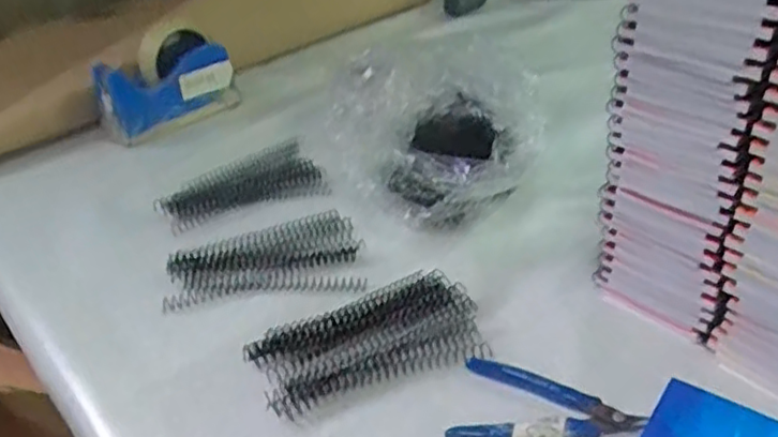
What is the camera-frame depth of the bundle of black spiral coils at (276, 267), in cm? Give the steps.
Edge pixels: (166, 269), (360, 247)
True size across the line of sight ≈ 16.9 cm
Size in pixels = √((360 − 166)² + (269 − 247)²) = 195 px
Focal length ≈ 680 px
Depth = focal length × true size ÷ size in pixels = 680 × 16.9 ÷ 195 = 58.9 cm
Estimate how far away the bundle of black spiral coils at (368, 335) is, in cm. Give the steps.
Edge pixels: (266, 376), (476, 307)
True size across the line of sight ≈ 16.3 cm
Size in pixels = √((476 − 266)² + (376 − 307)²) = 221 px
Depth = focal length × true size ÷ size in pixels = 680 × 16.3 ÷ 221 = 50.2 cm
